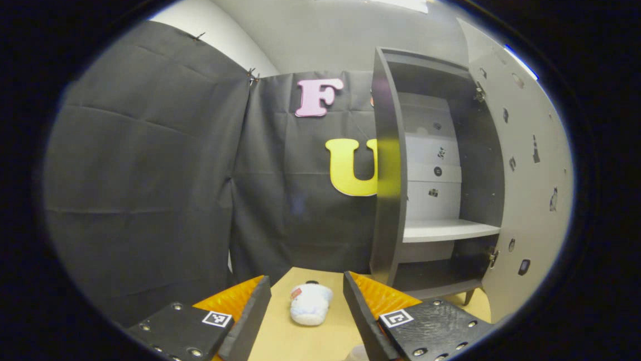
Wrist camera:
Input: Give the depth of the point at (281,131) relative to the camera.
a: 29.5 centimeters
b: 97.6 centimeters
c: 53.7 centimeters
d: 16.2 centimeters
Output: b
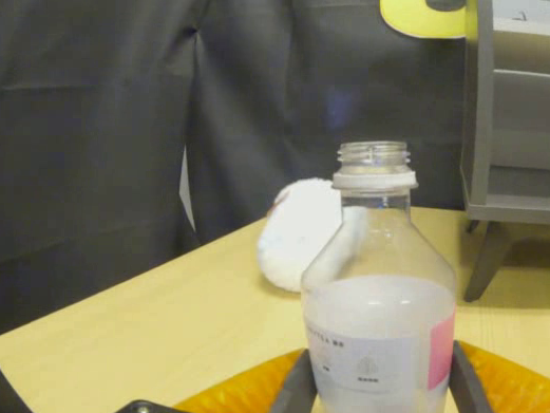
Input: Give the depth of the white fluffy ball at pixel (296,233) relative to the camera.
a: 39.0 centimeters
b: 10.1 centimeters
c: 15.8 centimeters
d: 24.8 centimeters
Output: a
